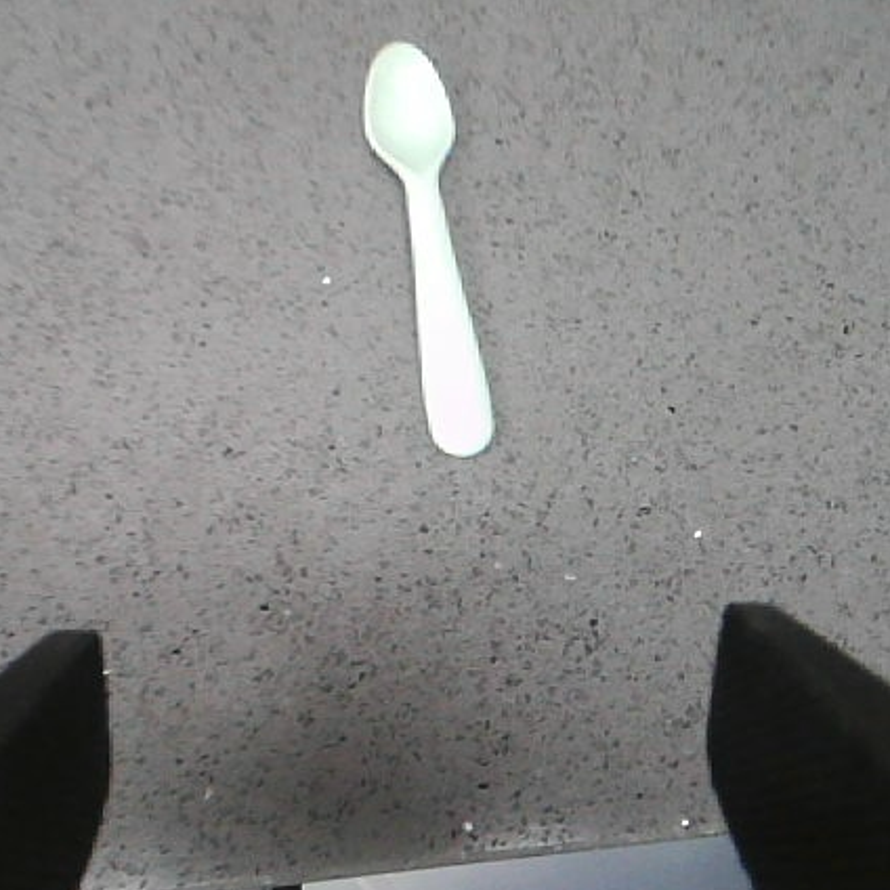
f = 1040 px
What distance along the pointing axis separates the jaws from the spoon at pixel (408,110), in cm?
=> 28.5 cm in the pointing direction.
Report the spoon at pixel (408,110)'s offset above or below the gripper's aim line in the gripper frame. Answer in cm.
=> The gripper should go 3.9 cm up.
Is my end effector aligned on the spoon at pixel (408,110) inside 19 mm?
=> No
